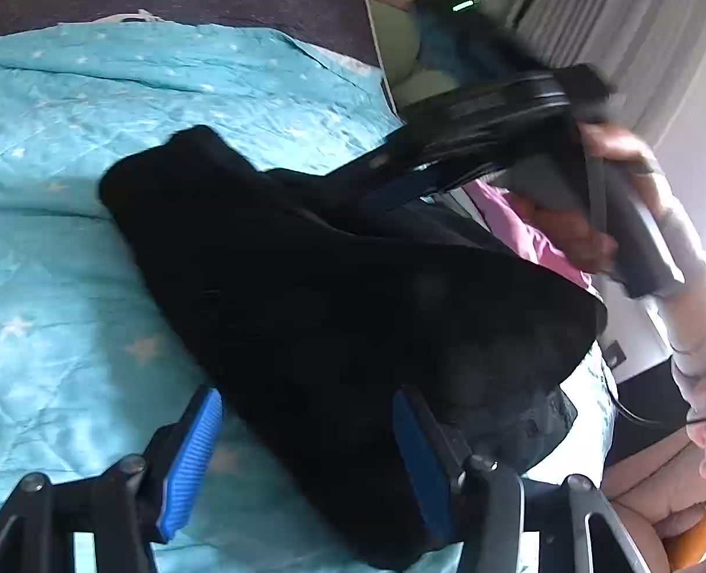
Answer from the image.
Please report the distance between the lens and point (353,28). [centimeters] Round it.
Around 97 centimeters

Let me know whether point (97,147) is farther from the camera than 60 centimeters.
No

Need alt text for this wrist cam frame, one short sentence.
Dark fabric lies on a bed while a person holds a gripper device over it.

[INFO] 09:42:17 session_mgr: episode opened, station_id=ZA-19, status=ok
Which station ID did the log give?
ZA-19

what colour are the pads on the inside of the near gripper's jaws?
The pads are blue.

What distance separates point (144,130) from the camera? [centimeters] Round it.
Around 33 centimeters

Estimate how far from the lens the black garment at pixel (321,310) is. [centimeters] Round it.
Around 17 centimeters

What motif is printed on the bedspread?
Small stars

